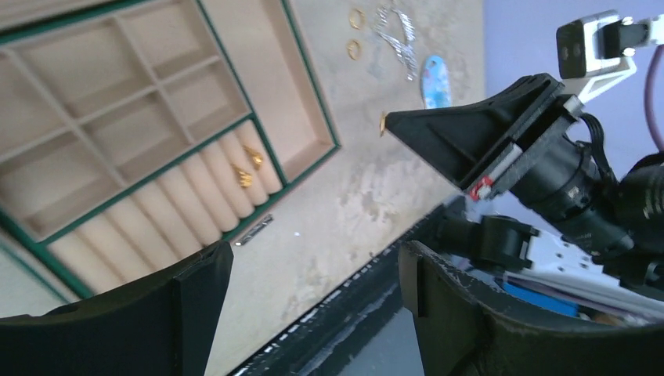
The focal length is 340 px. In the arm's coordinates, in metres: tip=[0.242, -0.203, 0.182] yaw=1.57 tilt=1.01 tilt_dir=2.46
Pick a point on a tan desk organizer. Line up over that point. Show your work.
Tan desk organizer: at (155, 150)
Where the gripper would land: (202, 214)
Error right in the image ≈ -0.025 m
Error up in the image ≈ 0.043 m
Image right, in the arm's axes = (cos(yaw), sin(yaw)) = (cos(1.57), sin(1.57)) = (0.001, 1.000)
Image up, in the arm's axes = (-sin(yaw), cos(yaw)) = (-1.000, 0.001)
Move = error right × image right + error up × image up = -0.025 × (0.001, 1.000) + 0.043 × (-1.000, 0.001) = (-0.043, -0.025) m
New position = tip + move = (0.242, -0.203) + (-0.043, -0.025) = (0.199, -0.228) m
Distance to move = √((-0.043)² + (-0.025)²) = 0.050 m
Lined up before moving (within 0.02 m)? 0.050 ≥ 0.02, so no
